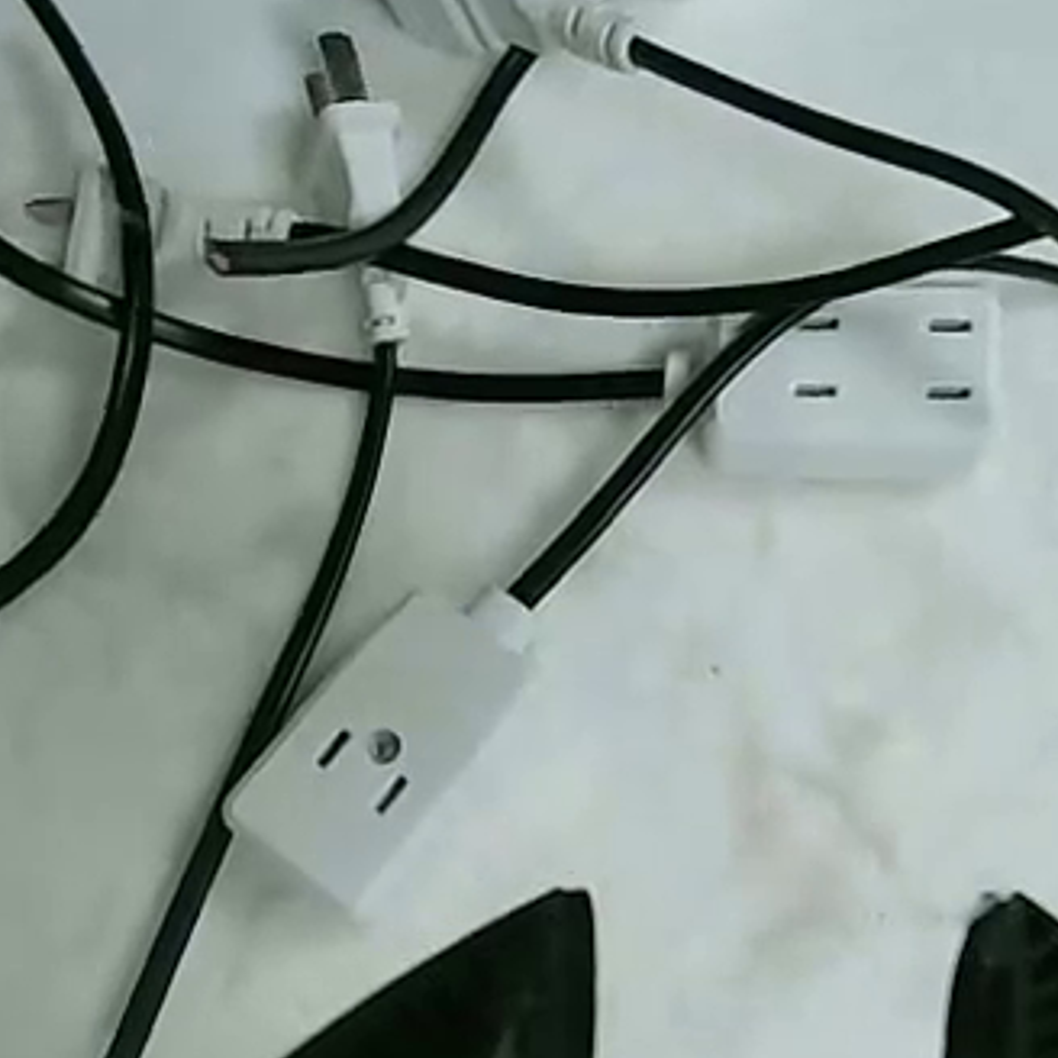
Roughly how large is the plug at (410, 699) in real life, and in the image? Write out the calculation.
Physical size: about 5.1 cm
Edge pixels: (290, 869), (477, 606)
Size in the image = sqrt((477 - 290)^2 + (869 - 606)^2) = 323 px
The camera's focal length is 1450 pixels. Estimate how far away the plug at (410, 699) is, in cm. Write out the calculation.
Distance from the camera = focal length * physical size / size in the image = 1450 * 5.1 / 323 = 22.9 cm
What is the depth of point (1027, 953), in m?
0.124
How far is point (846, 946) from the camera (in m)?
0.242
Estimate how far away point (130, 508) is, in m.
0.253
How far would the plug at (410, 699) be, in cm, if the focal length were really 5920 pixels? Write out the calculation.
Distance from the camera = focal length * physical size / size in the image = 5920 * 5.1 / 323 = 93.5 cm
